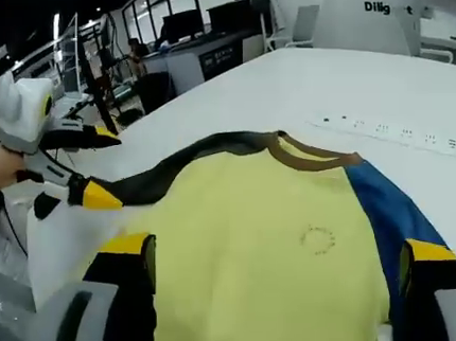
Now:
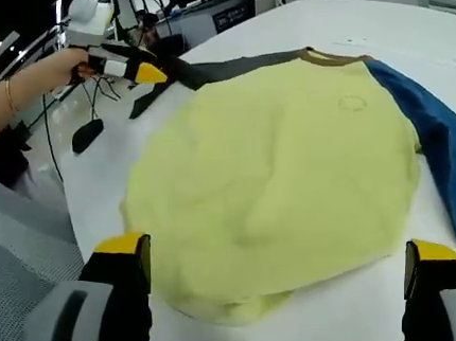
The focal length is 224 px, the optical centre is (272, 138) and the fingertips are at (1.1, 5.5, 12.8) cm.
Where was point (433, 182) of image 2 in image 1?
out of view
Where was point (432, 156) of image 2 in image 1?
[398, 335]
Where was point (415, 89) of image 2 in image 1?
[404, 216]
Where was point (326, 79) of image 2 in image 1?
[293, 195]
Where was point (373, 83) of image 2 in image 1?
[351, 204]
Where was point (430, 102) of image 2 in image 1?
[418, 239]
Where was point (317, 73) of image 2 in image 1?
[285, 182]
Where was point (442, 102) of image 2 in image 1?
[437, 233]
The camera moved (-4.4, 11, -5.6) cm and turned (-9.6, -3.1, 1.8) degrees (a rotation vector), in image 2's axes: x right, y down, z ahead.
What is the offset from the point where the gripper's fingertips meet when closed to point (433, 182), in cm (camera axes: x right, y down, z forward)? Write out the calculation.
Same point in image 1: out of view, so can't triangulate
Depth by eye ≈ 16.4 cm
Right of the camera ≈ 14.7 cm
Down from the camera ≈ 4.0 cm
From the fingertips = (right, down, depth) − fingertips = (14.7, 4.0, 16.4) − (1.1, 5.5, 12.8) = (13.6, -1.5, 3.6) cm
Between the fingers? no
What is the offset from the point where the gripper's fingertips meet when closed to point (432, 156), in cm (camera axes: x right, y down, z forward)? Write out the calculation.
Same point in image 1: (398, 335)
Lens distortion: too large to triangulate
Depth by eye ≈ 17.4 cm
Right of the camera ≈ 15.3 cm
Down from the camera ≈ 1.7 cm
From the fingertips = (right, down, depth) − fingertips = (15.3, 1.7, 17.4) − (1.1, 5.5, 12.8) = (14.2, -3.8, 4.6) cm
Between the fingers? no
